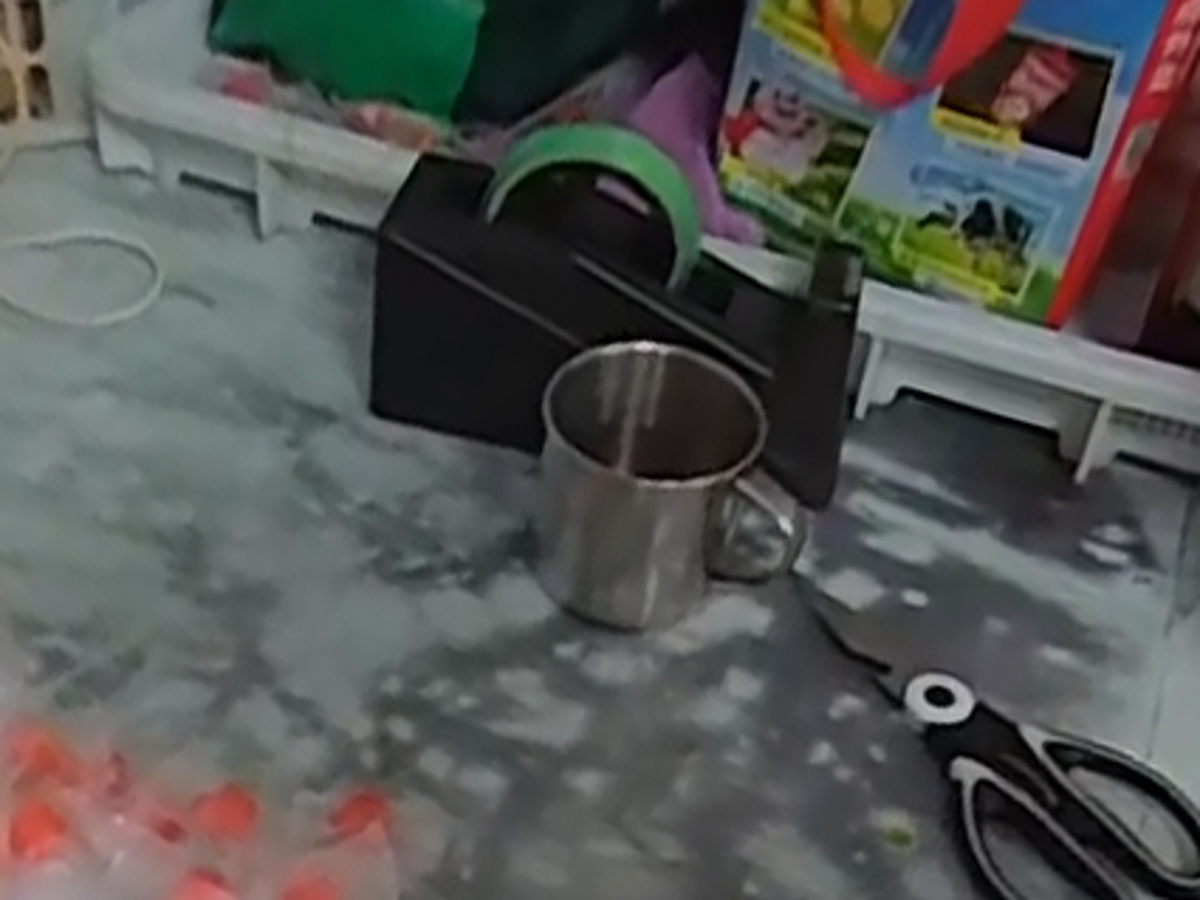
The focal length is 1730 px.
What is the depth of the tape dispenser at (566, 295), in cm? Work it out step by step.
Endpoints: (372, 276), (850, 373)
True span ≈ 20.3 cm
Apparent span = √((850 - 372)² + (373 - 276)²) = 488 px
Depth = focal length · true span / apparent span = 1730 · 20.3 / 488 = 72.0 cm
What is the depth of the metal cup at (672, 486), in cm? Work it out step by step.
Endpoints: (650, 339), (650, 630)
True span ≈ 11.3 cm
Apparent span = 630 - 339 = 291 px
Depth = focal length · true span / apparent span = 1730 · 11.3 / 291 = 67.2 cm
